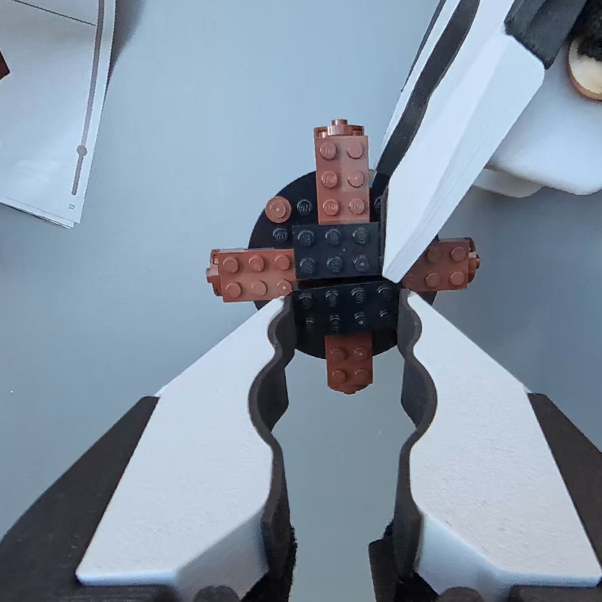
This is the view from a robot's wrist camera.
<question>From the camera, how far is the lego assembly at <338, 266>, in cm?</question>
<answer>Somewhere near 14.2 cm.</answer>
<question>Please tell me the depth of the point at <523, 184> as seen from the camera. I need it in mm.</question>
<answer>Looks like 167 mm.</answer>
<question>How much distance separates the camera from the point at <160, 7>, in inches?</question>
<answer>I'd say 9.5 in.</answer>
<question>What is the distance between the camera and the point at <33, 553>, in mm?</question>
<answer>Maybe 68 mm.</answer>
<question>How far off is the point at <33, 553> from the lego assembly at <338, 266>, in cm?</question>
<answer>Around 10.0 cm, point to point.</answer>
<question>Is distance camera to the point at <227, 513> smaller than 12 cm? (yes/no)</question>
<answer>yes</answer>
